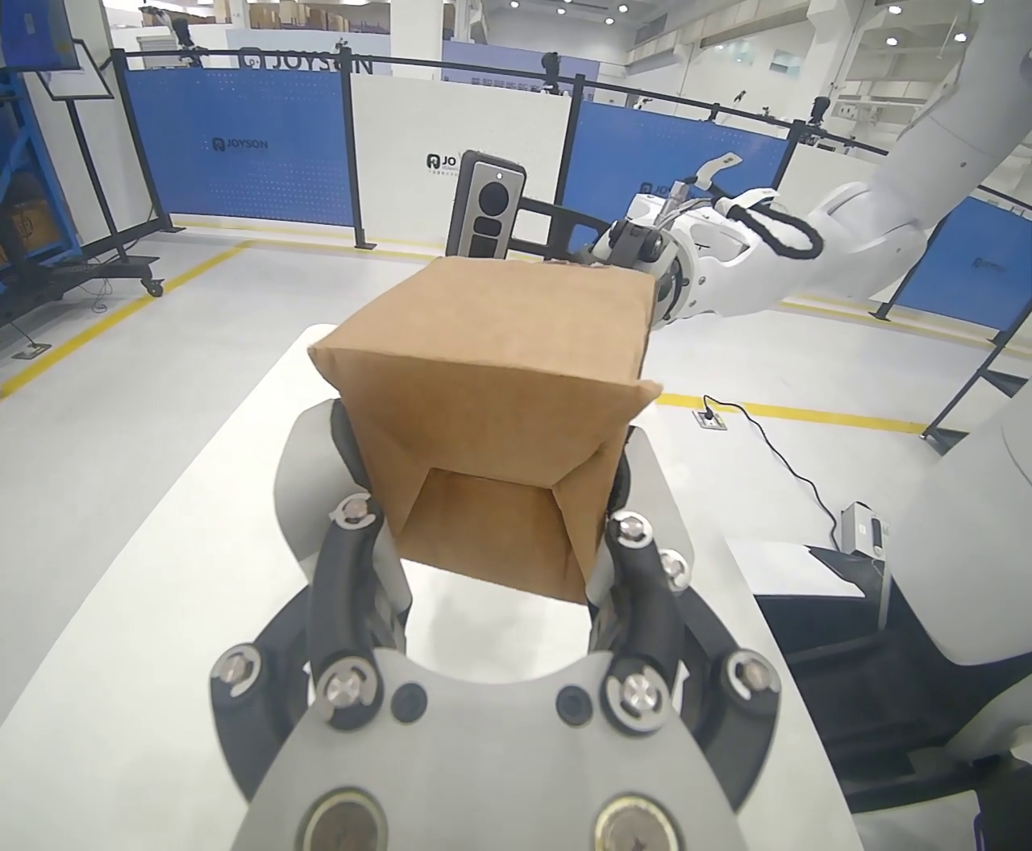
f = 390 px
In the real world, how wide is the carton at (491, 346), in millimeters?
74mm
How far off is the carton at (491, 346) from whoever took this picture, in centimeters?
8.6cm
